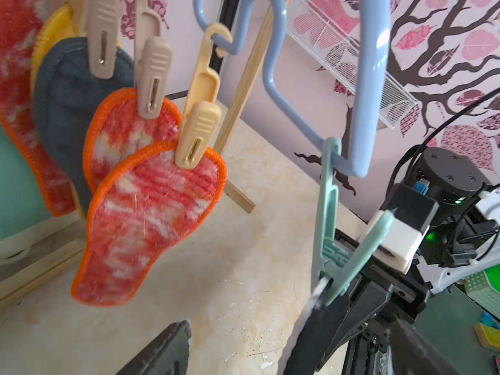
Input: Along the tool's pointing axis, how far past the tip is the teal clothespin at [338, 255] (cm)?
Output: Approximately 4.0 centimeters
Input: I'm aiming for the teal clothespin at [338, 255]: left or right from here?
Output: Right
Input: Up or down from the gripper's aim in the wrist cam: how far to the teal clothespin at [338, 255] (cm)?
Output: Up 0.6 centimeters
